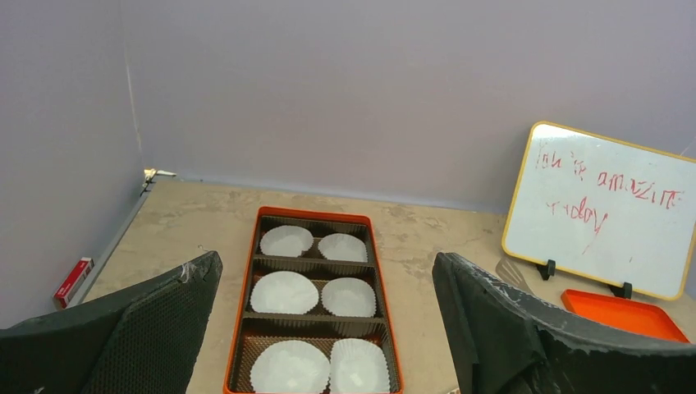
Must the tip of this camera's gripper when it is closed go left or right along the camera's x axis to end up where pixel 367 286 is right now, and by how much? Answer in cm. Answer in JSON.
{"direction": "right", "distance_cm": 2.9}

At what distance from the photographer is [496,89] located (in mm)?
677

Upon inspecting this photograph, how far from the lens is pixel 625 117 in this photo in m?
0.733

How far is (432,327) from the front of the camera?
0.540 metres

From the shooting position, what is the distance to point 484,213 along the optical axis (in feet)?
2.732

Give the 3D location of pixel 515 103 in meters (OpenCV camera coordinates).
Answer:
(0.321, -0.193, 0.697)

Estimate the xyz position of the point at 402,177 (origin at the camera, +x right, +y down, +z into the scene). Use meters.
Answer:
(0.109, -0.050, 0.781)

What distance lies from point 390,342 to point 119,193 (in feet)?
1.752

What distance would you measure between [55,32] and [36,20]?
30 millimetres

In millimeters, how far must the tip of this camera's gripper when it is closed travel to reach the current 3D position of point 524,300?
76

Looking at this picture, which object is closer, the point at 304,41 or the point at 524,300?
the point at 524,300

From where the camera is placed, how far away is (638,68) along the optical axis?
67.4 cm

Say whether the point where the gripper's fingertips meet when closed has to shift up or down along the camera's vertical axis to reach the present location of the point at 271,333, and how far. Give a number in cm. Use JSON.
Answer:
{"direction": "down", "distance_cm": 14.9}

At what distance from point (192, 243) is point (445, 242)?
47.2cm

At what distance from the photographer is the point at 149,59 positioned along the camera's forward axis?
60.1 centimetres

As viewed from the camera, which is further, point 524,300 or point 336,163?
point 336,163

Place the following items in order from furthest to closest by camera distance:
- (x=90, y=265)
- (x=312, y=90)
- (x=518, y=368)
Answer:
(x=312, y=90) → (x=90, y=265) → (x=518, y=368)

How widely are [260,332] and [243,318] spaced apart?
1.28 inches

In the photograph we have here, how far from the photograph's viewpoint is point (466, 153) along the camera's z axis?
2.478ft

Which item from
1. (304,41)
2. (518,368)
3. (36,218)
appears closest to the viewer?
(518,368)

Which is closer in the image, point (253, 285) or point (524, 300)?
point (524, 300)

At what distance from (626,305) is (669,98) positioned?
1.413 ft

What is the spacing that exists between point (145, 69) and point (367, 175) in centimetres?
45.8

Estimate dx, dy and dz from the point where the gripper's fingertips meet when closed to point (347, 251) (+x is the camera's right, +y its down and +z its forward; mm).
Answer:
(-2, 62, 452)

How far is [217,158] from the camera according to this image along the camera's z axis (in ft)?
2.359

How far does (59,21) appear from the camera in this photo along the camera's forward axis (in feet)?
1.406

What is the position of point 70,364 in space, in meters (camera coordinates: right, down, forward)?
(-0.055, 0.032, 0.067)
